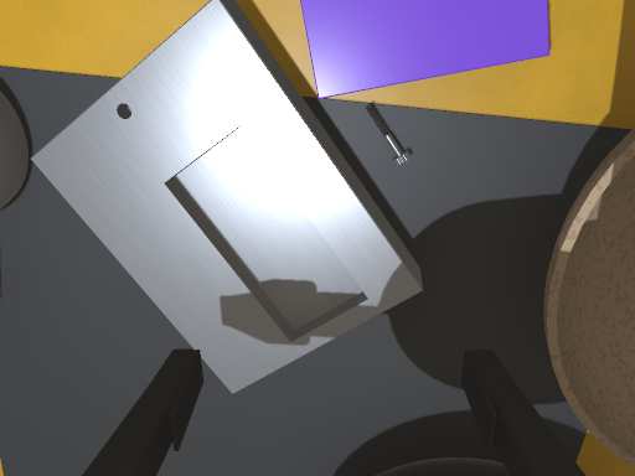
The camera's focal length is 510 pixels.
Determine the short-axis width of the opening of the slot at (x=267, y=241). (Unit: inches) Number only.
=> 1.6
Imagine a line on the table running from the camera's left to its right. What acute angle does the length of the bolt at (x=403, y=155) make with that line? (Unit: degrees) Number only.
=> 55
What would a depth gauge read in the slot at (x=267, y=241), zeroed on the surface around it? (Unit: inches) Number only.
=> 0.4
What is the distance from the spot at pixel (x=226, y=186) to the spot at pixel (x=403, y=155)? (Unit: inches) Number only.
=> 2.9
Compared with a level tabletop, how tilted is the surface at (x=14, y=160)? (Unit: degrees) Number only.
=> 84
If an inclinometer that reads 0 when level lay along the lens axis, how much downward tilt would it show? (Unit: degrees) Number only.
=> 68
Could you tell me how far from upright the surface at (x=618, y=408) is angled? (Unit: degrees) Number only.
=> 33
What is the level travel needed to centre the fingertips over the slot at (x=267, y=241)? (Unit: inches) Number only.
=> 1.7
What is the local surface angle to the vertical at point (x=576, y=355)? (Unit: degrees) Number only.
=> 36
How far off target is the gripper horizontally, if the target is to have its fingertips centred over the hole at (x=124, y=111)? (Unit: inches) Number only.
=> 4.6
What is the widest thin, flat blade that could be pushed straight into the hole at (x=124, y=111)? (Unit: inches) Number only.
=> 0.2
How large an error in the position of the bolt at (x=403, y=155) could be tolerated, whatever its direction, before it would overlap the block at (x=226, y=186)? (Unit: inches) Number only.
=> 0.6
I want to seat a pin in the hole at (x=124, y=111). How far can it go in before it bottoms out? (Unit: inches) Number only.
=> 0.3
